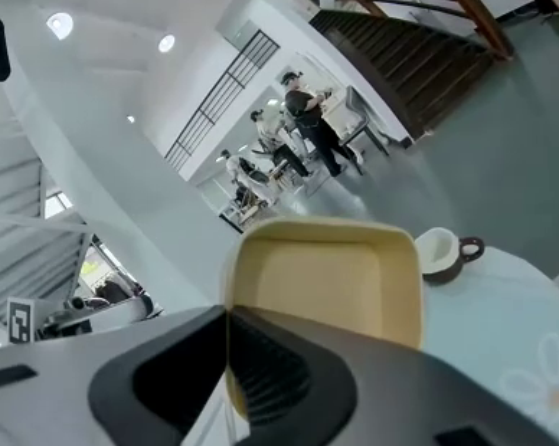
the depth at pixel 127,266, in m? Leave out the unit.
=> 0.53
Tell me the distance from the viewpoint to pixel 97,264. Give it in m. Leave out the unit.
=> 4.18
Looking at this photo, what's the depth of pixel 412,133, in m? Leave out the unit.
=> 1.90
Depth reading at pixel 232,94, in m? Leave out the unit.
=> 5.22
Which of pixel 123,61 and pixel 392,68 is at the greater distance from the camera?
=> pixel 123,61
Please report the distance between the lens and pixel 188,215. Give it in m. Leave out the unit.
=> 0.58
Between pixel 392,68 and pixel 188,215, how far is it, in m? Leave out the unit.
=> 3.09
